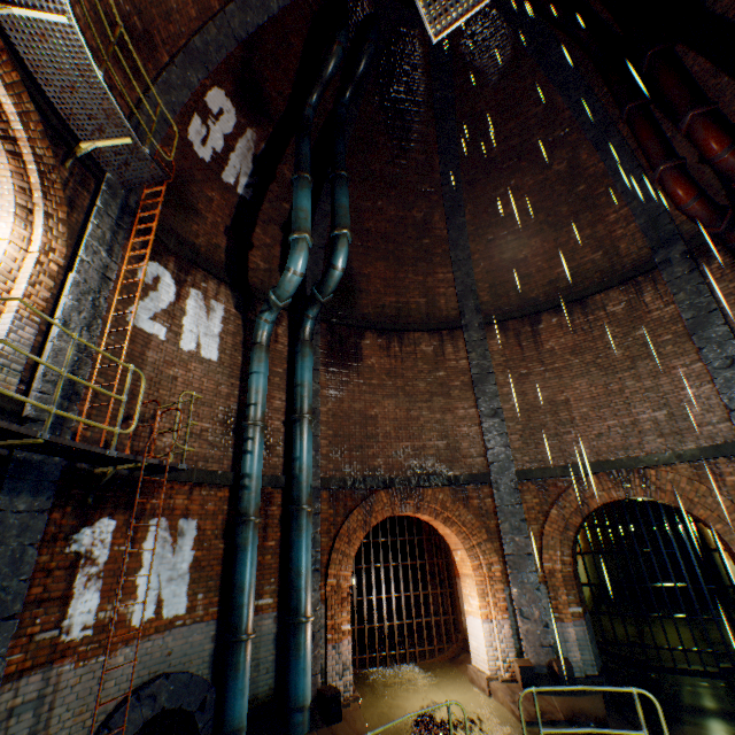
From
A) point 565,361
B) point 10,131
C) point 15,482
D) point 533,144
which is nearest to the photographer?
point 15,482

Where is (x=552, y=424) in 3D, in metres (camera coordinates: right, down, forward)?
(5.26, 1.61, 10.41)

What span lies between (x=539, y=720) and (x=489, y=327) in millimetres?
9473

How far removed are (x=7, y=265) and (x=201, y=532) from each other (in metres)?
5.39

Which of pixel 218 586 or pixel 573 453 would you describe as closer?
pixel 218 586

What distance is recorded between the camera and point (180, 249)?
8422 millimetres

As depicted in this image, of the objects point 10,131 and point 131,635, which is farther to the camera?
point 131,635

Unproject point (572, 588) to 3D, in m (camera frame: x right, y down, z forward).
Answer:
(5.00, 5.40, 8.97)

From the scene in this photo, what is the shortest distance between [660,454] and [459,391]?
16.8 ft

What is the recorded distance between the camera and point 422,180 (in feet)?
42.4

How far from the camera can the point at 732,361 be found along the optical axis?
8.19 meters

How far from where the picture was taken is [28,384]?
16.7 ft

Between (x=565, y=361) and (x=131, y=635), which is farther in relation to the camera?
(x=565, y=361)

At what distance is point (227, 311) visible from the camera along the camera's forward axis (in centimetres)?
934

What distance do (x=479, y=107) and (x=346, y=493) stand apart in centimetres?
1274

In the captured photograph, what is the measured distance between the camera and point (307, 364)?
9820 millimetres

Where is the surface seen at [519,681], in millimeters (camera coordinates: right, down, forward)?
(3371, 6958, 8141)

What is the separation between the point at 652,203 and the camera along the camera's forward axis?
394 inches

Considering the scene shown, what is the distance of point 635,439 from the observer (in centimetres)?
931

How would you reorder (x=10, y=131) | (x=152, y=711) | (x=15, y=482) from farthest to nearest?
(x=152, y=711) > (x=10, y=131) > (x=15, y=482)

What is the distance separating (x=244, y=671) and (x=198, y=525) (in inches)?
104

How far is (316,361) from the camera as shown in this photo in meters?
10.6

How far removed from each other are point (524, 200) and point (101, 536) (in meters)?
14.2
